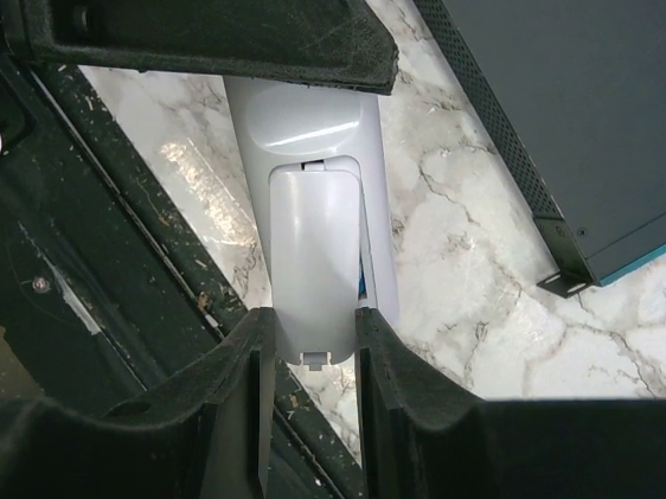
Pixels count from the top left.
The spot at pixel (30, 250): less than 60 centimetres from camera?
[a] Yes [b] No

a

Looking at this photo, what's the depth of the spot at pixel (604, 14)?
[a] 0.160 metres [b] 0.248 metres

b

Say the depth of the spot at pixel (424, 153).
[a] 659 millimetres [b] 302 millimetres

b

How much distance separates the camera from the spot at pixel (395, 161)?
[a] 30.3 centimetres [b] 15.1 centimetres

a

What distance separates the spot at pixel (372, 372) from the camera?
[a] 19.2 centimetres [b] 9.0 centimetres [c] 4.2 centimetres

b

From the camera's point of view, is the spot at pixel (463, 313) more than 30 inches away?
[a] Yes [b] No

b

